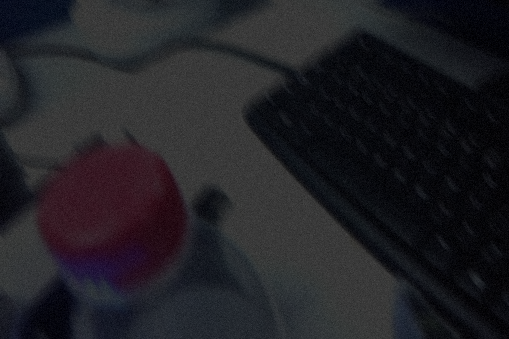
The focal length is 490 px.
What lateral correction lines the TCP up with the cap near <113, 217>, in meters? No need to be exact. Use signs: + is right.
-0.02
